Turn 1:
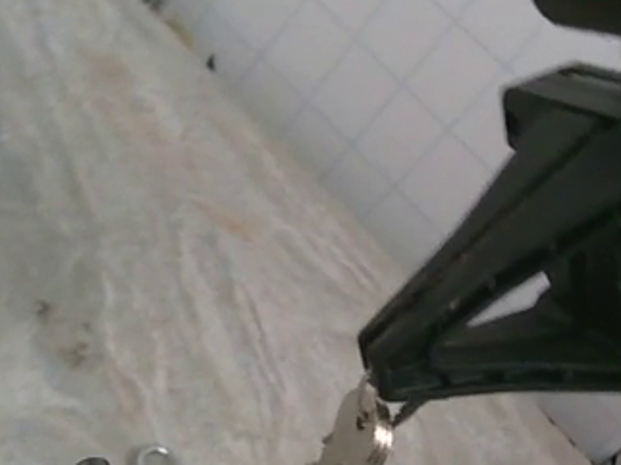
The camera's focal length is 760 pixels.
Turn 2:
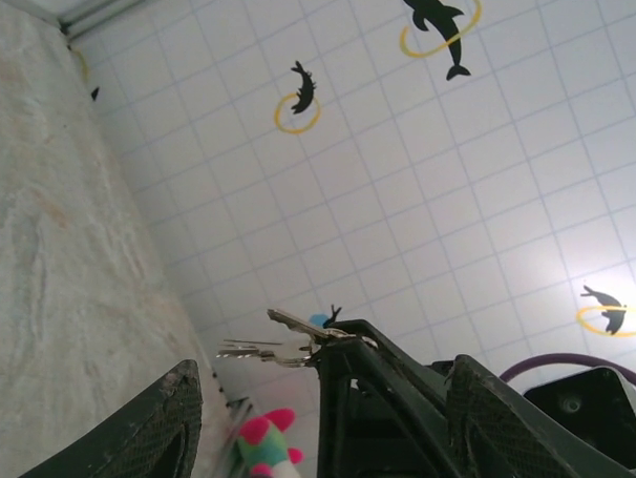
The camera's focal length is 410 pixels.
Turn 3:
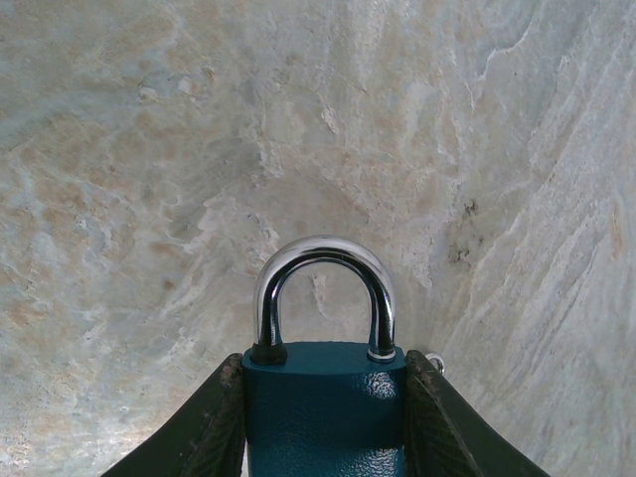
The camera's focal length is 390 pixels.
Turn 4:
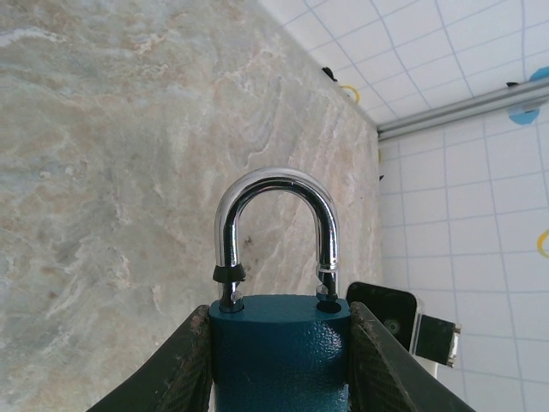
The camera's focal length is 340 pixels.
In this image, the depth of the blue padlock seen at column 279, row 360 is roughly 0.08 meters.
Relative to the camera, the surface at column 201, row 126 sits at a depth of 0.35 meters.
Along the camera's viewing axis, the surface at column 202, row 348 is 0.08 meters out.
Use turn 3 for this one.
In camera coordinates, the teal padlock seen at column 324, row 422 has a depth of 0.08 meters.
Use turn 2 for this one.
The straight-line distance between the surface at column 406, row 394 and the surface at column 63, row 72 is 0.70 meters.
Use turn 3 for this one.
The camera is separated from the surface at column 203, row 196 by 0.18 meters.
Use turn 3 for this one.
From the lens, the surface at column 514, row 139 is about 0.28 meters away.
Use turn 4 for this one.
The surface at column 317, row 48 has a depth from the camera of 0.58 meters.
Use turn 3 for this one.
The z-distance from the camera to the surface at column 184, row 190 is 0.18 meters.
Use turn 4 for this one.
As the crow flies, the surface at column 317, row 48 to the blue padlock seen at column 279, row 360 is 0.59 meters.
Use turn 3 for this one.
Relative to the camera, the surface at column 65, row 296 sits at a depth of 0.16 meters.
